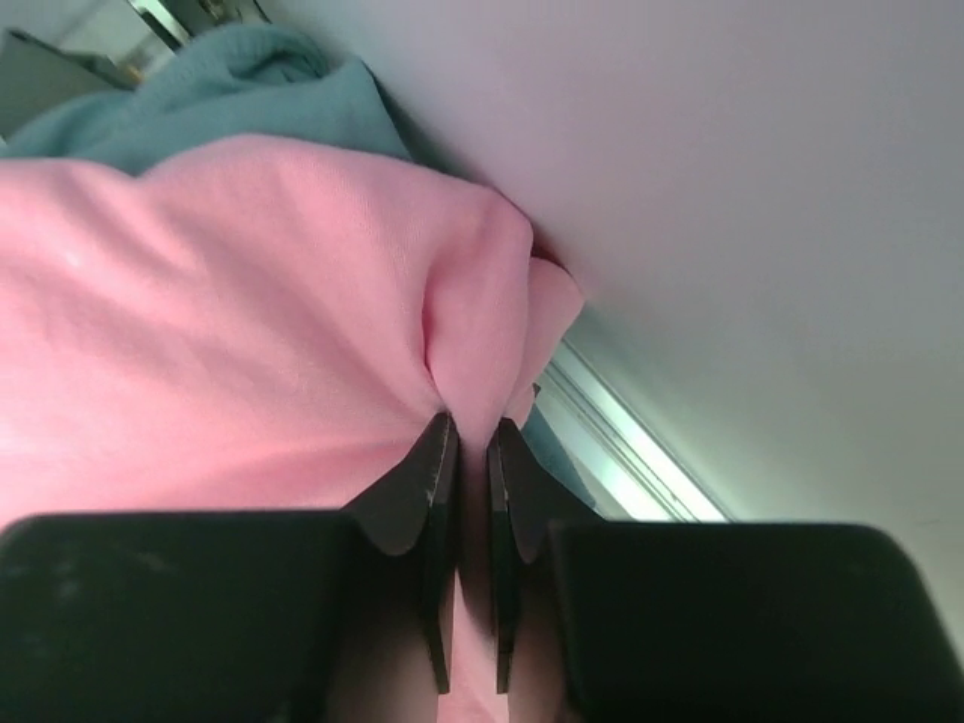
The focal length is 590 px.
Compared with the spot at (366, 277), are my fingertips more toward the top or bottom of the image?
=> bottom
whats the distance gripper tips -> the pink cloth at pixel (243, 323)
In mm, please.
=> 63
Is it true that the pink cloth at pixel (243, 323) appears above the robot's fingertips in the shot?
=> yes
